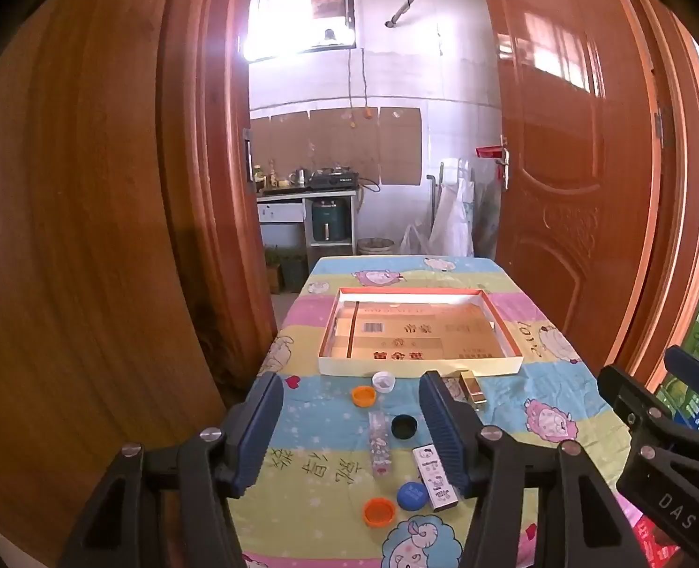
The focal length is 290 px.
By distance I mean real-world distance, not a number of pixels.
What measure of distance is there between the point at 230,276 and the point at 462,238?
1.51 meters

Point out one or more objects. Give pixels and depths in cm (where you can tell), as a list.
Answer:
- caps (379,510): 20.2 cm
- shallow box (420,365)

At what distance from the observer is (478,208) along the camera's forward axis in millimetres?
1772

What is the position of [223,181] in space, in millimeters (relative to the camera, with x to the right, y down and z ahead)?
(-161, -133, 329)

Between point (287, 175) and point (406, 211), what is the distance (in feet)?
3.38

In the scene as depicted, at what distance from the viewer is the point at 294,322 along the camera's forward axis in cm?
52.6

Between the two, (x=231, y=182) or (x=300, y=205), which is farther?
(x=300, y=205)

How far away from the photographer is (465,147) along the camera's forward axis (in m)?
2.07

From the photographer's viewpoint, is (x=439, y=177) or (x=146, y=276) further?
(x=439, y=177)

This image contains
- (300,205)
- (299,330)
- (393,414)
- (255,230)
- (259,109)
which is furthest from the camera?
(259,109)

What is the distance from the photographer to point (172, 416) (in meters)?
0.23

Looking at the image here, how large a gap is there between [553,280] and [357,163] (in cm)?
180.4

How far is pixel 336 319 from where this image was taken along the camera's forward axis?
0.52 meters

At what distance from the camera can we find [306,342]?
465mm

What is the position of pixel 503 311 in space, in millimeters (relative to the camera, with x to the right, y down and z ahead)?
(318, 53, 534)

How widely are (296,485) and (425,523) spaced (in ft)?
0.44

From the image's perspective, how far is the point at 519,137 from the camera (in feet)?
2.95

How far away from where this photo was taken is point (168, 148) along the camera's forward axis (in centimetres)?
25.7
